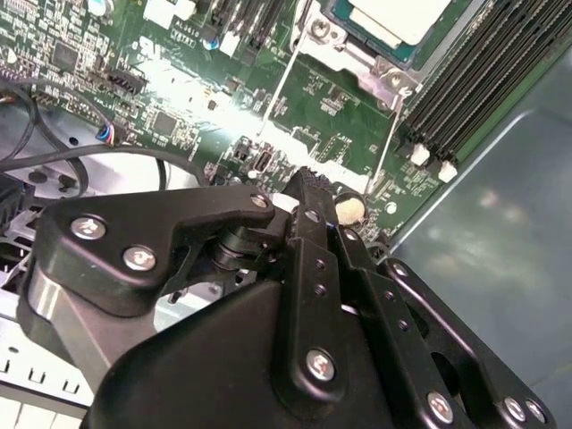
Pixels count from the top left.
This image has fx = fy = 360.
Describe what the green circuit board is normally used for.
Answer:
It is a motherboard, used to connect a computer's processor, memory and other parts.
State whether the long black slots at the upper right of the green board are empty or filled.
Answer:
The long black slots look empty.
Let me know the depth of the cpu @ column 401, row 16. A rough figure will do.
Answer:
Looks like 0.16 meters.
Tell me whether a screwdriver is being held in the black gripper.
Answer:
No, there isn't a screwdriver.
